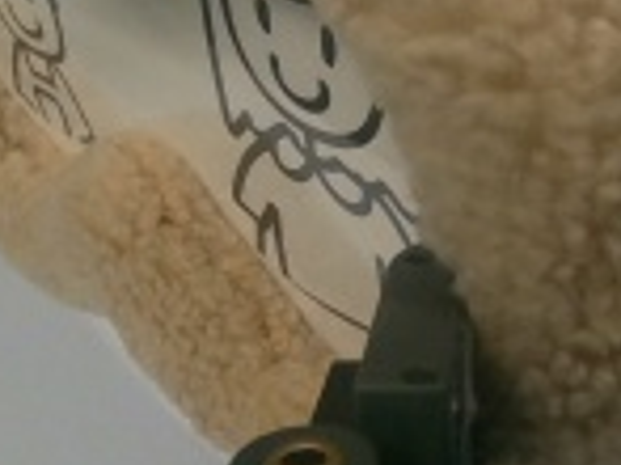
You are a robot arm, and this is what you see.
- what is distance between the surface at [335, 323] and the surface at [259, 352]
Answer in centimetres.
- 1.7 centimetres
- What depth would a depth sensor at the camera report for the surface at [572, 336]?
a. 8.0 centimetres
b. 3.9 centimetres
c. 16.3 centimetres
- a
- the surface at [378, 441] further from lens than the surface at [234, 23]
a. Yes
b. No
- b
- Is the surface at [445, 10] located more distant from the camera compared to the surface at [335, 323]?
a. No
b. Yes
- a
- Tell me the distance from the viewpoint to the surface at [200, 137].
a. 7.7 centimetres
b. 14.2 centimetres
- b
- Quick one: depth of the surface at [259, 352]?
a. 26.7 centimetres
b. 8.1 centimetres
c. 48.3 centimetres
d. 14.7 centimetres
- d
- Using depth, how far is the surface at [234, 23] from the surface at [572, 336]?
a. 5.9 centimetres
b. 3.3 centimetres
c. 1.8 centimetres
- a
